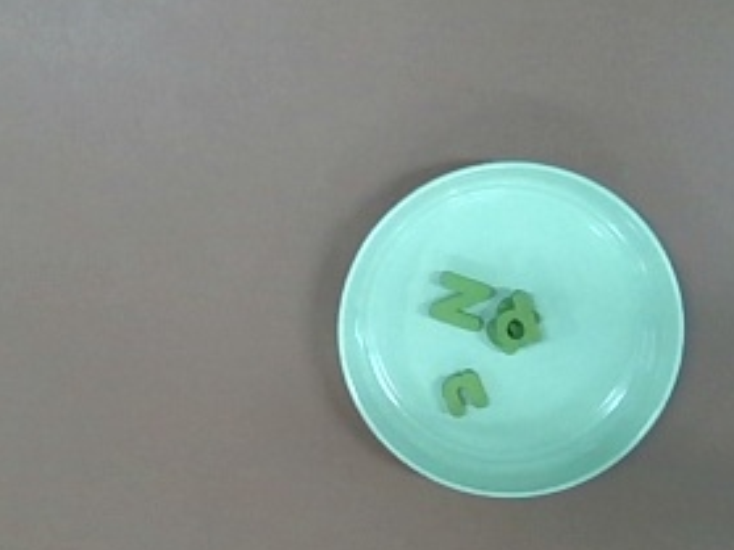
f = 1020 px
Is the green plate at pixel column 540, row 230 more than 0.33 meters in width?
No
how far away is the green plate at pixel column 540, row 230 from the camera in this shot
24.0 inches
